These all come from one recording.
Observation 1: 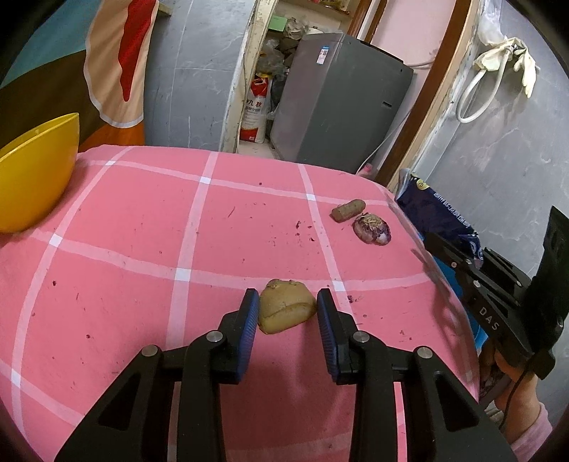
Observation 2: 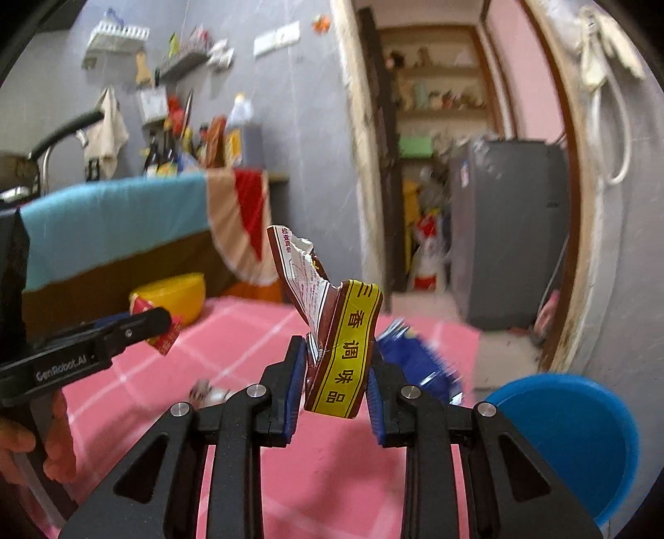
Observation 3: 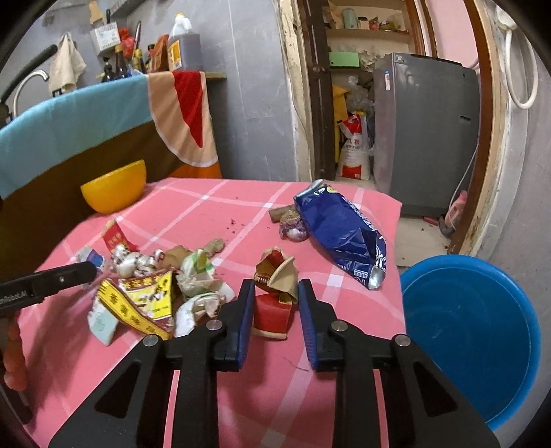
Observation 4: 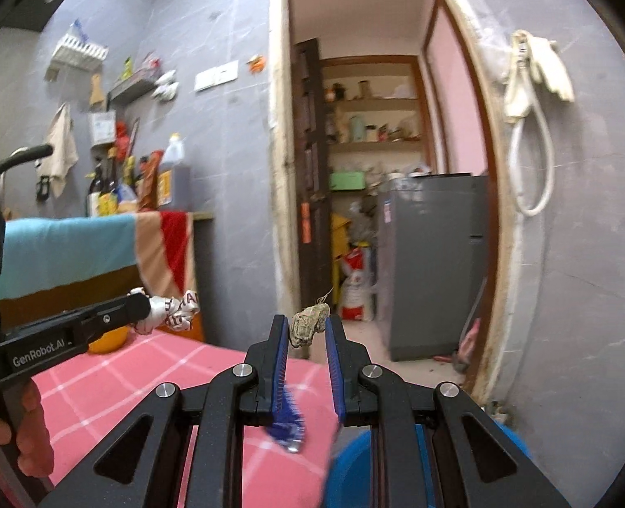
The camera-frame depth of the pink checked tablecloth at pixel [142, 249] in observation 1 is 120 mm.
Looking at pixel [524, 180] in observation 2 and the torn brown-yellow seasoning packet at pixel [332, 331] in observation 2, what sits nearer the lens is the torn brown-yellow seasoning packet at pixel [332, 331] in observation 2.
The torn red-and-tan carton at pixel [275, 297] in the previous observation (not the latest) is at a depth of 112 mm.
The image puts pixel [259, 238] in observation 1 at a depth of 161 mm.
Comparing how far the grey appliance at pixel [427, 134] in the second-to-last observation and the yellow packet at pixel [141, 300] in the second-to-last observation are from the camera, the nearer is the yellow packet.
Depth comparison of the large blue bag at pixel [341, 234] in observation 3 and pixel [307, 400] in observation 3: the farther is the large blue bag at pixel [341, 234] in observation 3.
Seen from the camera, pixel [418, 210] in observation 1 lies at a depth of 176 mm.
